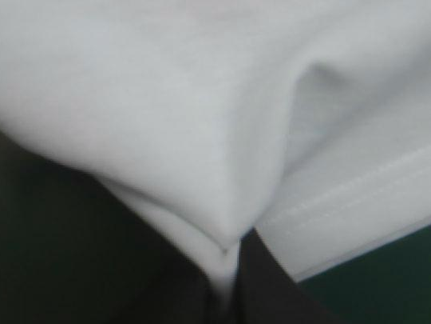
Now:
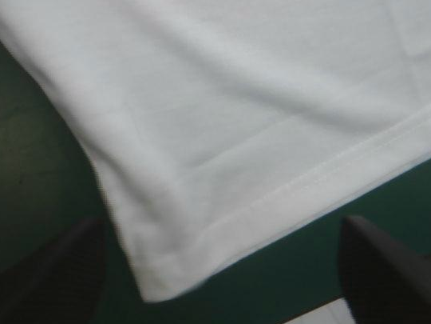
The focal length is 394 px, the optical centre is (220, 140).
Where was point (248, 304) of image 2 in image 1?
out of view
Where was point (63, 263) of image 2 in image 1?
on the gripper
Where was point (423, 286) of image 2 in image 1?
on the gripper
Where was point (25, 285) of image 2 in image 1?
on the gripper
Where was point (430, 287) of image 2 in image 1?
on the gripper
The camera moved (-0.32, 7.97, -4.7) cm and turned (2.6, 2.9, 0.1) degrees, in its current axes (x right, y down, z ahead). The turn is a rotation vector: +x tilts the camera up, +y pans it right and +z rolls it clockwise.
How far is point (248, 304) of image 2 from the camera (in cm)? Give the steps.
Same point in image 1: out of view, so can't triangulate
Depth ≈ 20.5 cm
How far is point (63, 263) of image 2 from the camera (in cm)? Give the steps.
Same point in image 1: it moves with the camera, so can't triangulate
Depth ≈ 9.2 cm
